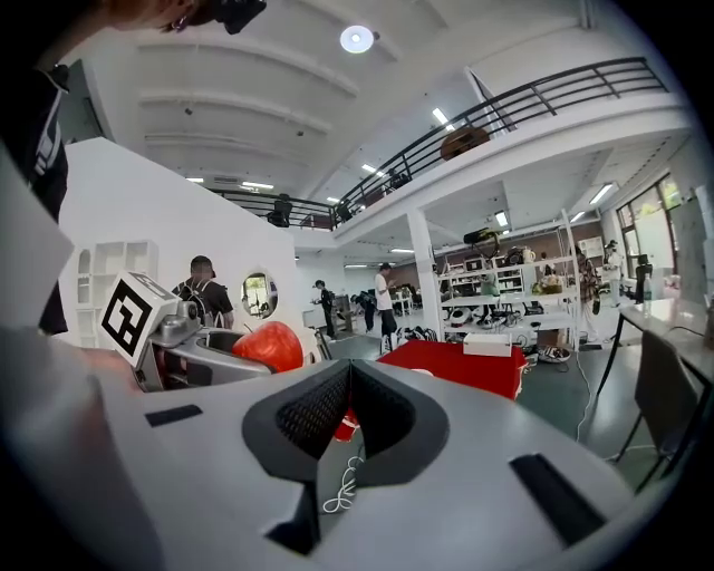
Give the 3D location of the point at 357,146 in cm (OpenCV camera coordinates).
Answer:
(4.1, -353.1, 375.3)

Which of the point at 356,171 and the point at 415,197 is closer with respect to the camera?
the point at 415,197

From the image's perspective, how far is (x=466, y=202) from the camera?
2.95 m

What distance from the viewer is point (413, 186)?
2.47 metres

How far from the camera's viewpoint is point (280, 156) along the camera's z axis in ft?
15.08

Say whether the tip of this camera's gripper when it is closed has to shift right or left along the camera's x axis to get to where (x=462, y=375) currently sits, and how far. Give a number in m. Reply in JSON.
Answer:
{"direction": "right", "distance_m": 0.466}

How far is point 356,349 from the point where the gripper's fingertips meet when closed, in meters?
3.45

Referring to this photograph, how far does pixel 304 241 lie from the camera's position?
3.89m

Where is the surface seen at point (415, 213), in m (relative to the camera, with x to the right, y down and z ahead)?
(0.994, -1.121, 2.619)

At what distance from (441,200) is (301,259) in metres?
4.13

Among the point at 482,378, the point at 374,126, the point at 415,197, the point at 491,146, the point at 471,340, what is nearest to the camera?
the point at 482,378

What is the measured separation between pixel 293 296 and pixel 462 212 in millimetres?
3998

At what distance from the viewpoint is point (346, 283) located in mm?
5751

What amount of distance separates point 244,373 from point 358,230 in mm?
3809

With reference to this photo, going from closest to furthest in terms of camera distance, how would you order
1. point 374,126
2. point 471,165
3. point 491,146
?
point 491,146
point 471,165
point 374,126

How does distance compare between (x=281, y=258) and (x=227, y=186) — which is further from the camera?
(x=227, y=186)

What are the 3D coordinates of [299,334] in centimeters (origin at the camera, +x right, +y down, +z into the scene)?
(-63.9, 60.6, 180.6)

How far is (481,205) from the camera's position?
3058 mm

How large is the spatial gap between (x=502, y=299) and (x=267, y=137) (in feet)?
21.61

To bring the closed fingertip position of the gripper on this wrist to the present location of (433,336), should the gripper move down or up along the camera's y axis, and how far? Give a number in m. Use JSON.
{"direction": "down", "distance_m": 0.820}

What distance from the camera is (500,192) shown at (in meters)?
2.43

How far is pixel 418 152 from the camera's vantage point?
2.58m

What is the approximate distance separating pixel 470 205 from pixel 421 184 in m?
1.63

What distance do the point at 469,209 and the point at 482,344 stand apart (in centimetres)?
376.8

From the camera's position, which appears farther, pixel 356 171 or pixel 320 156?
pixel 356 171

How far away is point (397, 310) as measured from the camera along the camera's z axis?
6688 millimetres

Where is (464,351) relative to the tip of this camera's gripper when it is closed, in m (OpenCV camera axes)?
(0.583, 0.326, 0.659)
